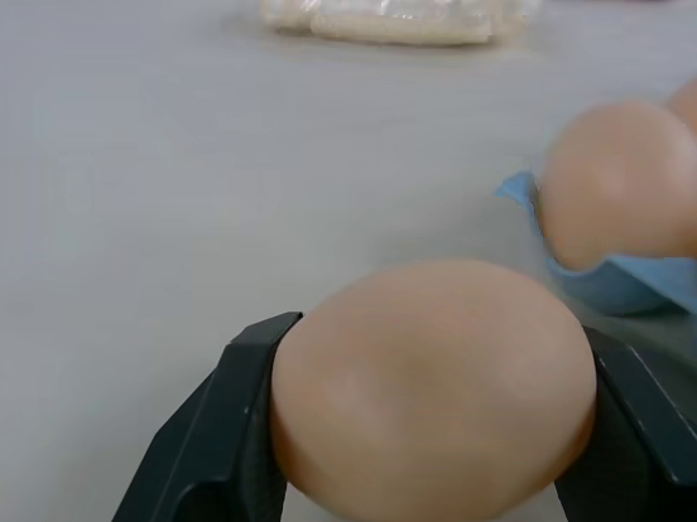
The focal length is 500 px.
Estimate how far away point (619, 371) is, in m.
0.073
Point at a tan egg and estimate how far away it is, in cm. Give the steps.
Position in the image: (433, 391)
Edge pixels: (273, 397), (594, 397)
Apparent span = 594 - 273 = 321 px
Physical span ~ 4.5 cm
Depth = focal length * physical span / apparent span = 500 * 4.5 / 321 = 7.0 cm
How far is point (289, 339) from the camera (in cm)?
7.6
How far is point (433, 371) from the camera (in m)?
0.066
